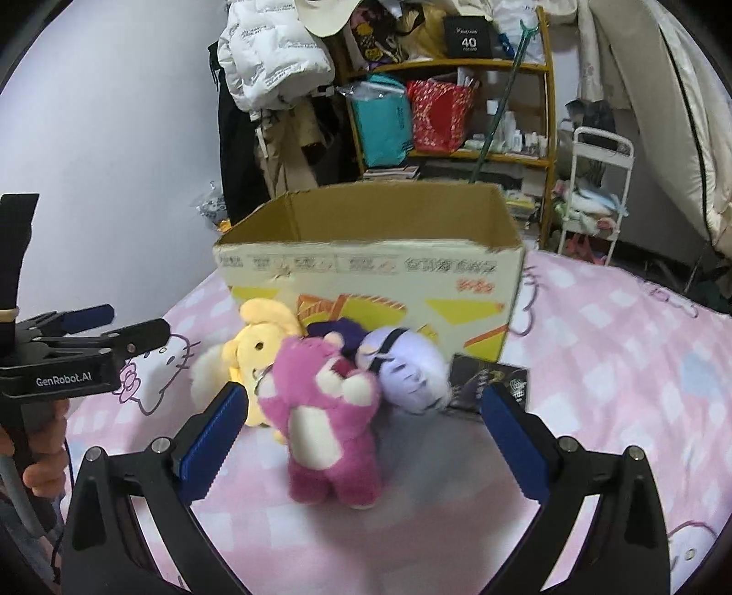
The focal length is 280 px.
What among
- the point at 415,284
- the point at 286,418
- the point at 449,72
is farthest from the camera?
the point at 449,72

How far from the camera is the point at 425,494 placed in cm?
15.3

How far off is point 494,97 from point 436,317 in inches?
38.55

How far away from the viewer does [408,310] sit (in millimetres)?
199

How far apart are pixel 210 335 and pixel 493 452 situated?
1.040ft

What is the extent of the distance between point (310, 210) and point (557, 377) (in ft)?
1.038

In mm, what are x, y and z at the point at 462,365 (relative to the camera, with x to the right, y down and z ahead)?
(73, 46, 199)

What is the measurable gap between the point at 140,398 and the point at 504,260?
15.35 inches

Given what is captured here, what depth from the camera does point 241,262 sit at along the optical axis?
0.213 m

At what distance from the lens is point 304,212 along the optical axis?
32.7 cm

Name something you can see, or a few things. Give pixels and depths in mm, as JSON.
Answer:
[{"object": "cardboard box", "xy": [371, 279], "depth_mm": 189}]

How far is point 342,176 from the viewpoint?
3.568 feet

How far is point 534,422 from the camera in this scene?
7.4cm

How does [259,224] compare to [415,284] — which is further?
[259,224]

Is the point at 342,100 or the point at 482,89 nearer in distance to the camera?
the point at 482,89

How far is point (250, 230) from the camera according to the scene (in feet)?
0.867

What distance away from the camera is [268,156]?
0.874m

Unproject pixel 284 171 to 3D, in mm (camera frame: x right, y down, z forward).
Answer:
(-303, -500, 956)
